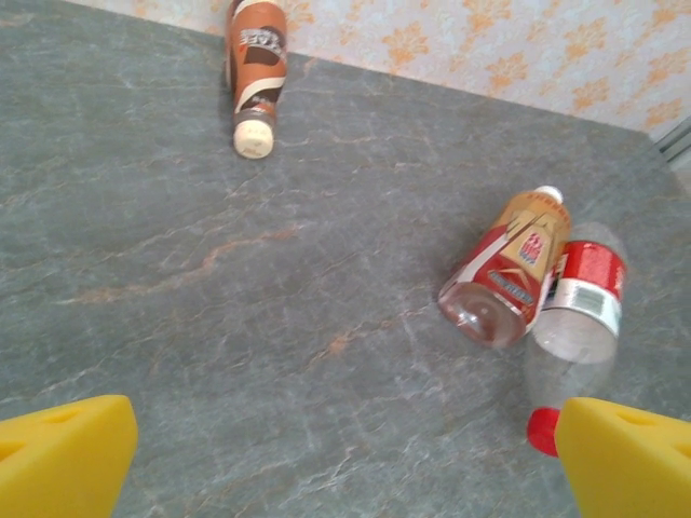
The vertical component of the red cap's offset from the gripper axis, in the wrist image, is 15.3 cm down.
Measured along the approach axis, the fingertips are short of the red cap by 13.7 cm.
Centering the tool tip on the red cap calls for a sideways translation of 13.3 cm to the right.
